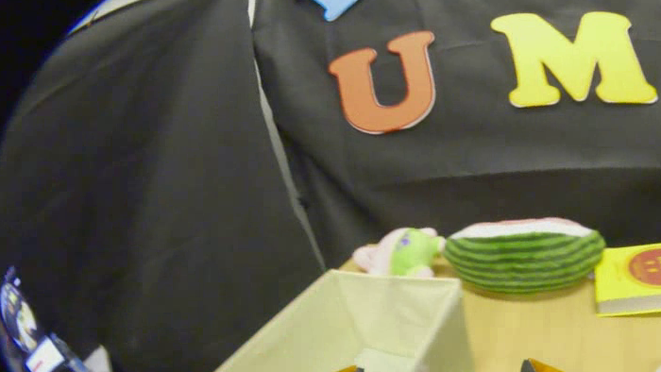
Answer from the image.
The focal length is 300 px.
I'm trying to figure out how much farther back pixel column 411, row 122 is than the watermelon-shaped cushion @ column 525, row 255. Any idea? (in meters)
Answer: Approx. 0.394 m
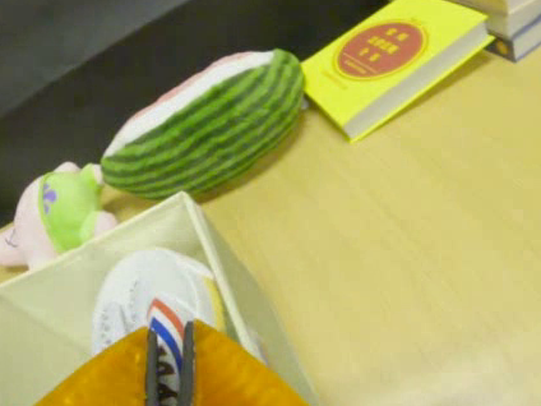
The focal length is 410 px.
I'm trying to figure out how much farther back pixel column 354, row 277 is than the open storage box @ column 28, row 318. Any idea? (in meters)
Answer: Approx. 0.093 m
